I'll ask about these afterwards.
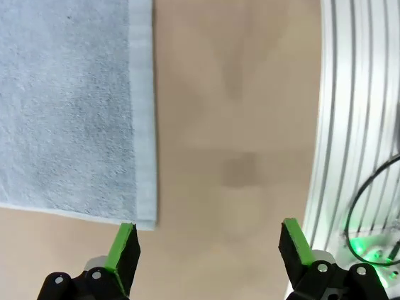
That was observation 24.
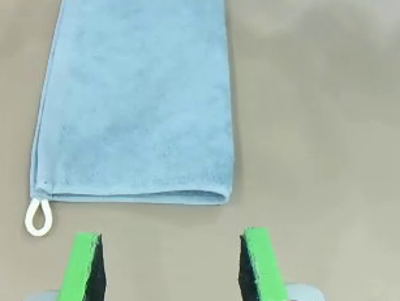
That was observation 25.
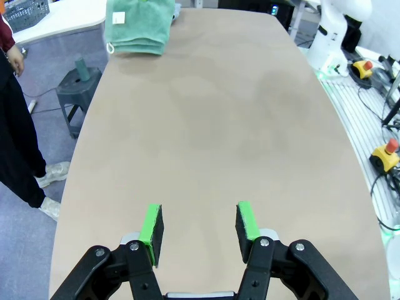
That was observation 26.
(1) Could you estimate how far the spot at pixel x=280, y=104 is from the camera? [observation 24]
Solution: approximately 185mm
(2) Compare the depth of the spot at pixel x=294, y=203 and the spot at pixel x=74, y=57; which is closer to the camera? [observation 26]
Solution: the spot at pixel x=294, y=203
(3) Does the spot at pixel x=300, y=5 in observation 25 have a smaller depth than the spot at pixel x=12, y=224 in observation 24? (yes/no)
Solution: no
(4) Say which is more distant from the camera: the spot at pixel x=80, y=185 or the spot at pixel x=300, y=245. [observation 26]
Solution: the spot at pixel x=80, y=185
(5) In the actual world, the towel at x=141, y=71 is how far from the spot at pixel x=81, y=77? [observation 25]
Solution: approximately 59mm
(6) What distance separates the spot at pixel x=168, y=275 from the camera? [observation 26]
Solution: approximately 292mm
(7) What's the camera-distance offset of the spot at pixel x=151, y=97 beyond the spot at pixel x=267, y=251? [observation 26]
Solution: approximately 396mm
